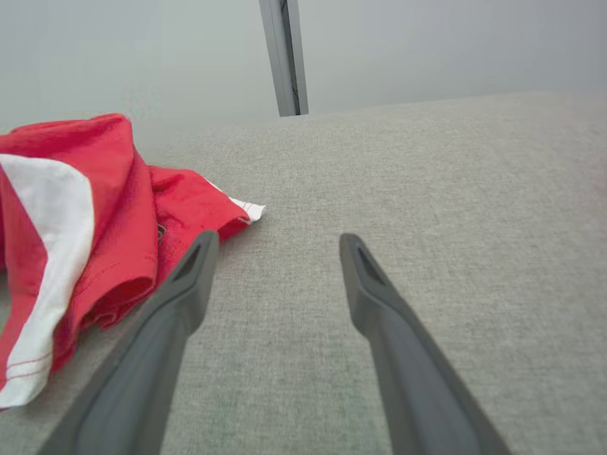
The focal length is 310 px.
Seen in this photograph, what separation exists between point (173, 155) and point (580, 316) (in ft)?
1.082

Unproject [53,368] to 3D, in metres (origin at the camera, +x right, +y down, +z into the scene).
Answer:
(-0.124, 0.070, 0.142)

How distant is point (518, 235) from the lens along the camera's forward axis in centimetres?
17.8

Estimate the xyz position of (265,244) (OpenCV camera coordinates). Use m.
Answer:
(-0.024, 0.011, 0.192)

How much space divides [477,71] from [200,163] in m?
0.556

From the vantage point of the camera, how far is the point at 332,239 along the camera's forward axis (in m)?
0.190

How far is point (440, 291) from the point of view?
0.515ft

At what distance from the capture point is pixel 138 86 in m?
0.631

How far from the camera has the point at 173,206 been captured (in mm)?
194

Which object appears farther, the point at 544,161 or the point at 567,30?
the point at 567,30

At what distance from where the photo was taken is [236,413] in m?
0.126

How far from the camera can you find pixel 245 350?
0.144m

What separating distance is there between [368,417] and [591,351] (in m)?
0.097

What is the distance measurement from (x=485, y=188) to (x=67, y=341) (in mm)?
255

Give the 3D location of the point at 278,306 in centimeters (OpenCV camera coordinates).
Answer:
(-1.3, 4.0, 16.0)

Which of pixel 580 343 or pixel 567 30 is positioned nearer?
pixel 580 343

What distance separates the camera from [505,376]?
0.127 m

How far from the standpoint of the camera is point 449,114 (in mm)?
310

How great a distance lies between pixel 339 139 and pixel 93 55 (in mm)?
616

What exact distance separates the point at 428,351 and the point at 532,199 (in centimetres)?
17.9

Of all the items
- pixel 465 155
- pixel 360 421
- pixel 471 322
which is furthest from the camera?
pixel 465 155

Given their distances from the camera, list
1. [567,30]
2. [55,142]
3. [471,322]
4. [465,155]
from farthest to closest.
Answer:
[567,30] → [465,155] → [55,142] → [471,322]

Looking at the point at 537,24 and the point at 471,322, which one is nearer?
the point at 471,322
